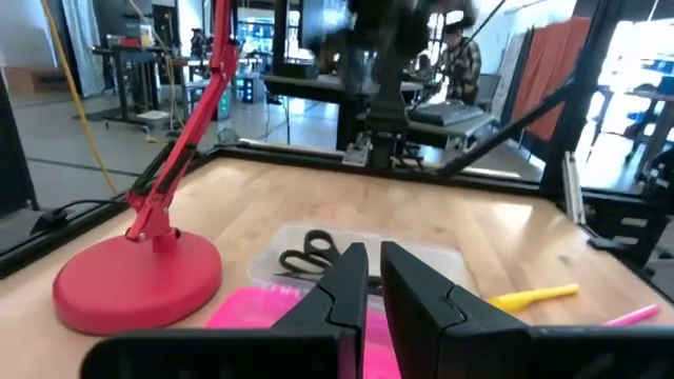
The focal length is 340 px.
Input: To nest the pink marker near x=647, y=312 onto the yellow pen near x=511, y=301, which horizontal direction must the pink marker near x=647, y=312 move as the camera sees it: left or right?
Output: Left
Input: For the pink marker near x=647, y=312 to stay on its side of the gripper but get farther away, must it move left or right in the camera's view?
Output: Right
